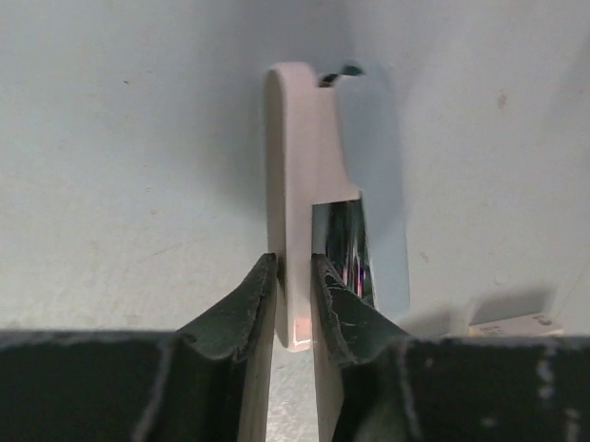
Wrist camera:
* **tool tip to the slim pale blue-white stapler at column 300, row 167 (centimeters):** 4
